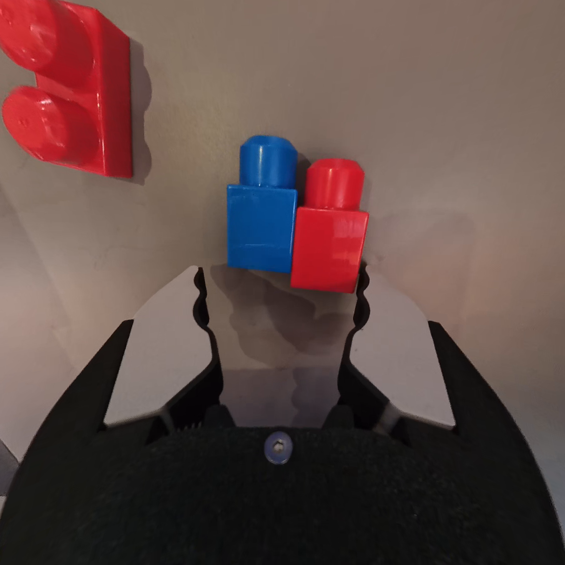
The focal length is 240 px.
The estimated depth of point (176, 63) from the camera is 11 cm.
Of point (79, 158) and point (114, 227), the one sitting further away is point (114, 227).
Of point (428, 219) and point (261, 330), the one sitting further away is point (261, 330).
